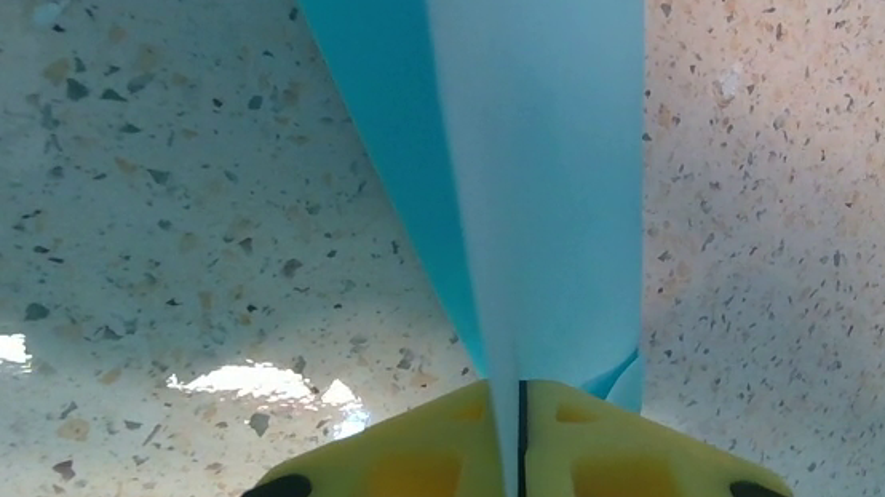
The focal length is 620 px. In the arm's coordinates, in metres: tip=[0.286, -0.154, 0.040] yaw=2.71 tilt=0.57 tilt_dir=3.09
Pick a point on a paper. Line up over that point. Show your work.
Paper: at (499, 111)
Where the gripper would land: (437, 322)
Gap right in the image ≈ 0.013 m
Gap up in the image ≈ 0.040 m
Image right, in the arm's axes = (cos(yaw), sin(yaw)) = (cos(2.71), sin(2.71)) = (-0.908, 0.418)
Image up, in the arm's axes = (-sin(yaw), cos(yaw)) = (-0.418, -0.908)
Move = gap right * image right + gap up * image up = 0.013 * (-0.908, 0.418) + 0.040 * (-0.418, -0.908) = (-0.029, -0.031) m
Goal = tip + move = (0.286, -0.154) + (-0.029, -0.031) = (0.257, -0.185) m
Distance to move = sqrt((-0.029)^2 + (-0.031)^2) = 0.042 m
Lined up to begin with (within 0.02 m)? 0.042 >= 0.02, so no
